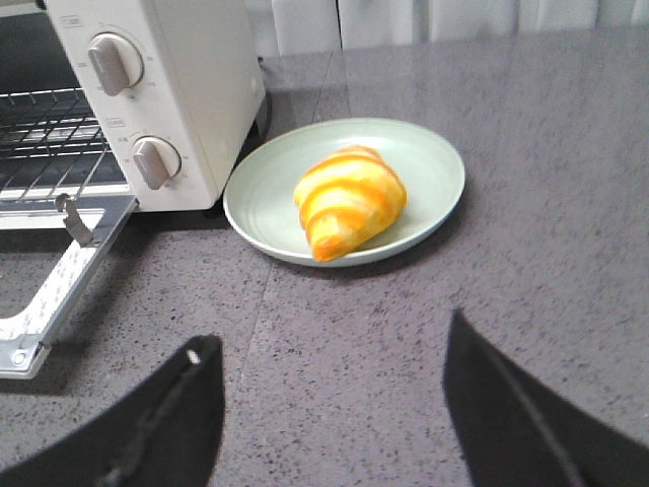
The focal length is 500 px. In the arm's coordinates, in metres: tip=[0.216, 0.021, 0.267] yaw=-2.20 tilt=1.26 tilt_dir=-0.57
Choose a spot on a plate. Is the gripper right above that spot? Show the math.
Plate: pixel (260, 207)
Where the gripper would land: below the image
Offset right in the image ≈ -0.083 m
Offset up in the image ≈ 0.275 m
Image right, in the arm's axes = (cos(yaw), sin(yaw)) = (cos(-2.20), sin(-2.20)) = (-0.589, -0.808)
Image up, in the arm's axes = (-sin(yaw), cos(yaw)) = (0.808, -0.589)
Move = offset right × image right + offset up × image up = -0.083 × (-0.589, -0.808) + 0.275 × (0.808, -0.589) = (0.271, -0.095) m
Goal = tip + move = (0.216, 0.021) + (0.271, -0.095) = (0.487, -0.074) m
Length of the move = √(0.271² + (-0.095)²) = 0.287 m
Lined up (within 0.02 m)? 0.287 ≥ 0.02, so no
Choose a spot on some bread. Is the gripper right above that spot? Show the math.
Bread: pixel (350, 197)
Where the gripper would land: below the image
Offset right in the image ≈ -0.002 m
Offset up in the image ≈ 0.206 m
Image right, in the arm's axes = (cos(yaw), sin(yaw)) = (cos(-2.20), sin(-2.20)) = (-0.589, -0.808)
Image up, in the arm's axes = (-sin(yaw), cos(yaw)) = (0.808, -0.589)
Move = offset right × image right + offset up × image up = -0.002 × (-0.589, -0.808) + 0.206 × (0.808, -0.589) = (0.168, -0.120) m
Goal = tip + move = (0.216, 0.021) + (0.168, -0.120) = (0.384, -0.099) m
Length of the move = √(0.168² + (-0.120)²) = 0.206 m
Lined up (within 0.02 m)? 0.206 ≥ 0.02, so no
